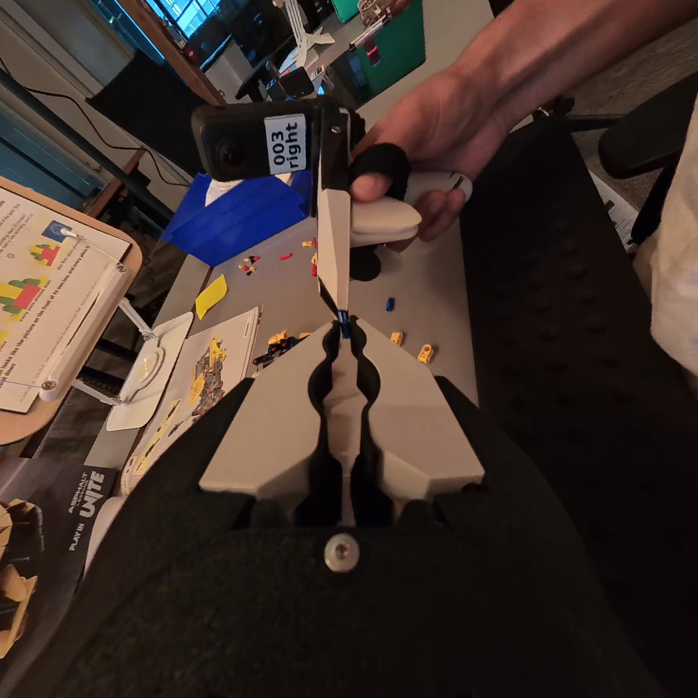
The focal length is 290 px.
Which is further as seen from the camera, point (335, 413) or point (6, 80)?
point (6, 80)

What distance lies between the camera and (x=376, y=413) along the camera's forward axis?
83mm

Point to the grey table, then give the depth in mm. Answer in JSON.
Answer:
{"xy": [423, 287], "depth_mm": 292}

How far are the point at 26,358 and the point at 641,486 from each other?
1.947ft

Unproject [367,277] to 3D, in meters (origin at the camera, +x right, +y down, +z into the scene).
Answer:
(0.012, -0.048, 0.195)

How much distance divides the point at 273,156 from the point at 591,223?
237mm

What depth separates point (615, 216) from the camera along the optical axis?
79.6cm

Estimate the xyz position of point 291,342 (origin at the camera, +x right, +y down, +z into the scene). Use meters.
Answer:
(-0.064, -0.008, 0.328)

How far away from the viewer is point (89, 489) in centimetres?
40.8

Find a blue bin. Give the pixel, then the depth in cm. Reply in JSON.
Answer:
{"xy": [241, 219], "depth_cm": 50.2}

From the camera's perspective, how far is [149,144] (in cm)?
109.2

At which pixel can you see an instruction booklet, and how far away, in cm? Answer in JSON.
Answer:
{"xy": [219, 370], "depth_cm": 42.5}

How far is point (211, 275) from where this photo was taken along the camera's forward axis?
2.025 feet

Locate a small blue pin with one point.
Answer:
[344, 331]

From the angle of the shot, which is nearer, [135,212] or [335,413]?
[335,413]

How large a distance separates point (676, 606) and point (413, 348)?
19.5 cm

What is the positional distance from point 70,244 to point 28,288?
8.7cm

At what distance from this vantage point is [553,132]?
26.8 cm

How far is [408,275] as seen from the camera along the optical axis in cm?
31.0

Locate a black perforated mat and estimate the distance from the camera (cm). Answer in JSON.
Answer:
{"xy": [548, 302], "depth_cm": 19.9}

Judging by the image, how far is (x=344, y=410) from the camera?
27.5 centimetres
